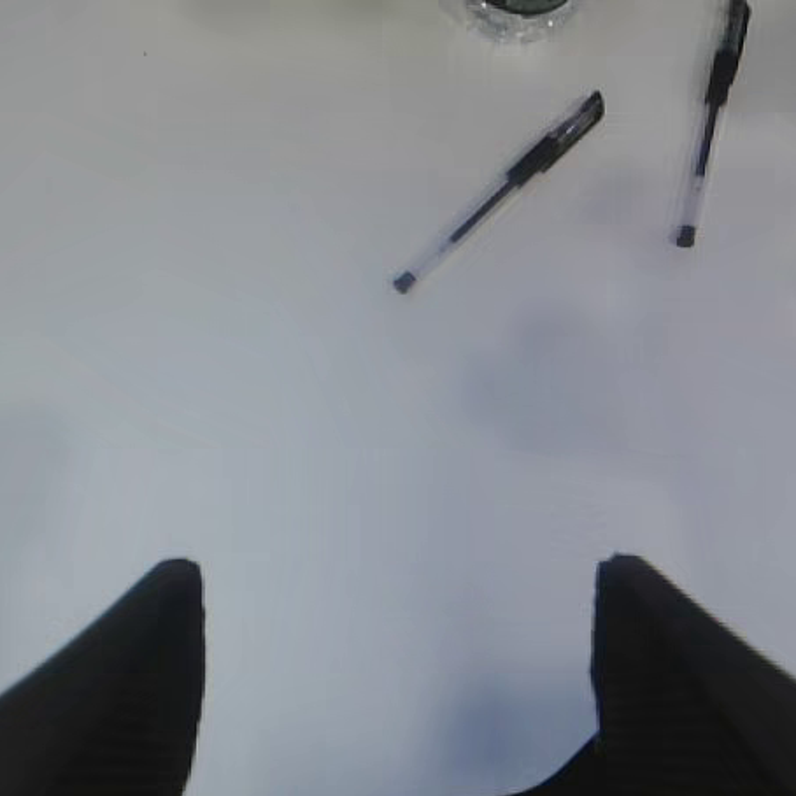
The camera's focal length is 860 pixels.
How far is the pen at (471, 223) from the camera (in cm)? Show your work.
True span ≈ 14.8 cm
Opposite edges: (399, 292), (602, 99)
Span in pixels = √((602 - 399)² + (292 - 99)²) = 280 px
Depth = focal length · true span / span in pixels = 860 · 14.8 / 280 = 45.5 cm
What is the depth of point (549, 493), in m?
0.403
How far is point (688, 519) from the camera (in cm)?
40.5
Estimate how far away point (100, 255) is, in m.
0.414
